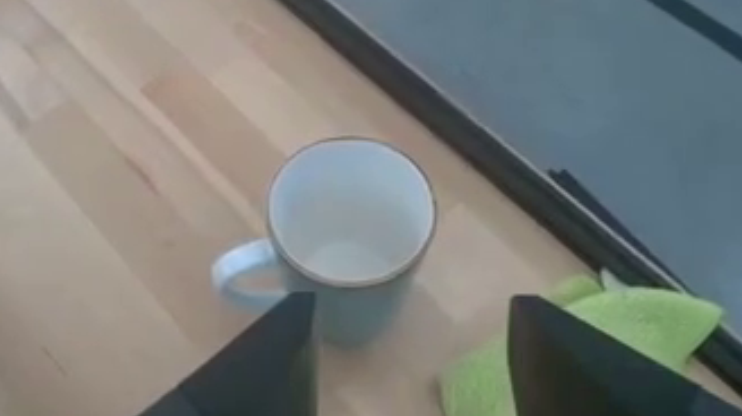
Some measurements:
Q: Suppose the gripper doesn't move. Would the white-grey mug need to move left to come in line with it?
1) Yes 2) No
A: 2) No
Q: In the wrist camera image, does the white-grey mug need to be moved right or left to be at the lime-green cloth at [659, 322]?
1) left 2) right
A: 2) right
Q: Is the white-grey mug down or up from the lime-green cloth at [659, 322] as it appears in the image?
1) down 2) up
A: 2) up
